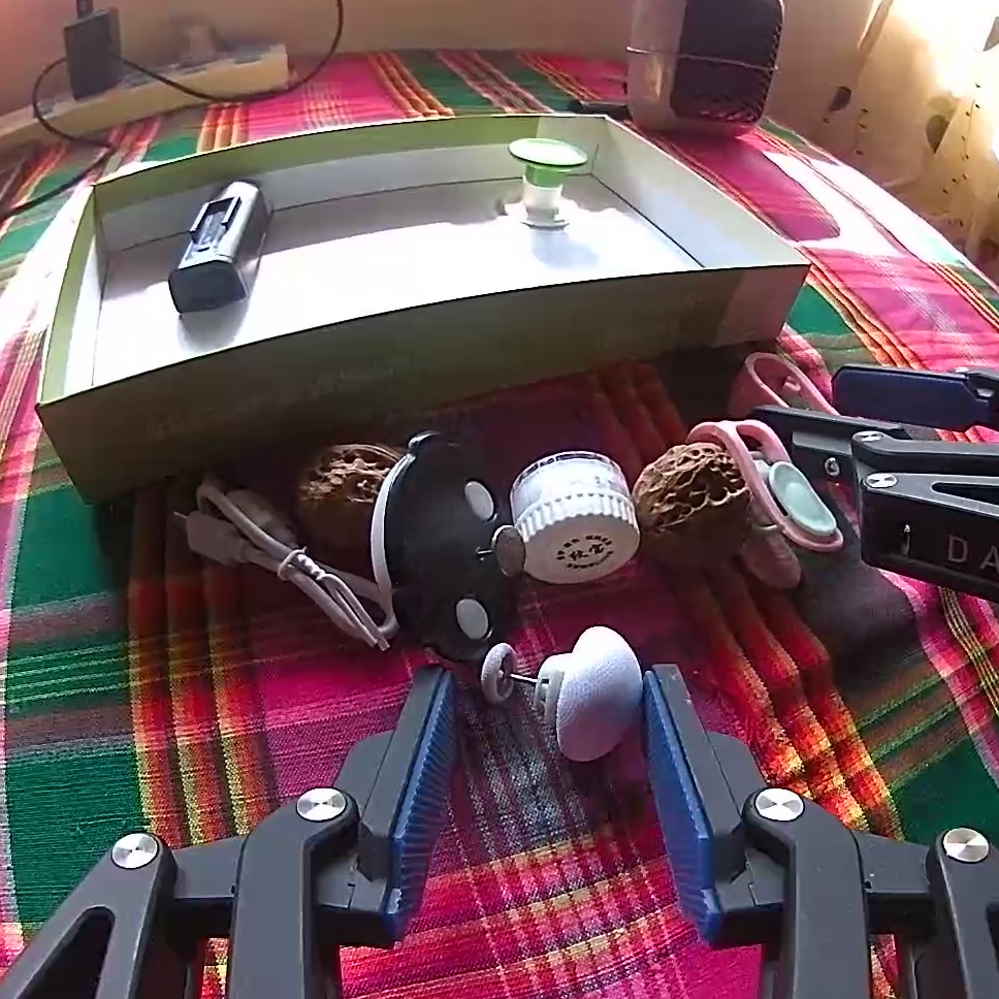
How wide do my fingers need to spread to hold the white jar at column 578, row 513?
2.6 centimeters
how far away is the white knob at column 599, row 697 from the camera in this shot
[a] 1.4 centimeters [b] 2.8 centimeters [c] 11.2 centimeters [d] 5.6 centimeters
c
Distance of the white knob at column 599, row 697 relative to the white jar at column 578, row 513?
[a] 2.3 centimeters [b] 3.9 centimeters
b
The green-topped spool at column 547, row 178 is how far from the camera?
[a] 24.1 centimeters [b] 35.2 centimeters
a
Next: the white jar at column 578, row 513 or the green-edged box at column 423, row 358, which is closer to the camera?
[a] the green-edged box [b] the white jar
b
